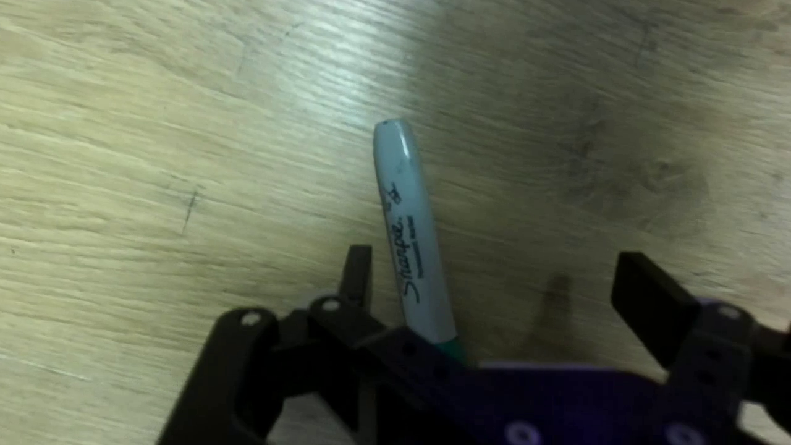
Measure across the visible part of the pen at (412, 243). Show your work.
Actual size: about 2.0 cm
Endpoints: (390, 248), (436, 238)
Size in the image = sqrt((436 - 390)^2 + (248 - 238)^2) = 47 px
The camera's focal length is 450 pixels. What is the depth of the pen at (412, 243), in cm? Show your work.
Depth = focal length * actual size / size in the image = 450 * 2.0 / 47 = 19.1 cm
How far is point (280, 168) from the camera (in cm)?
18.7
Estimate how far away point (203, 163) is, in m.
0.18
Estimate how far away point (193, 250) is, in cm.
18.8
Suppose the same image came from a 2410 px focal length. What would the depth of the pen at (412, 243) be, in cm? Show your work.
Depth = focal length * actual size / size in the image = 2410 * 2.0 / 47 = 102.6 cm
